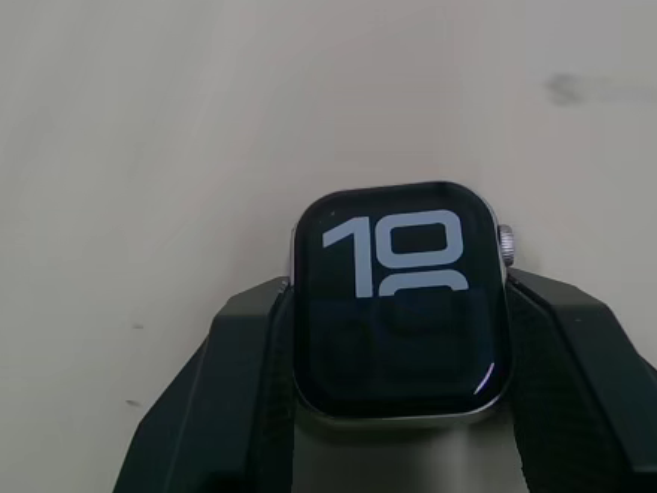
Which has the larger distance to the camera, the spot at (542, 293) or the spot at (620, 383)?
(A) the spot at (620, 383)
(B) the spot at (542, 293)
B
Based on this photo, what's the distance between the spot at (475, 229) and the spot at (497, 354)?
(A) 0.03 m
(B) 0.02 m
B
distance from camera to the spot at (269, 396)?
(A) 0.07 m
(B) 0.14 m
A
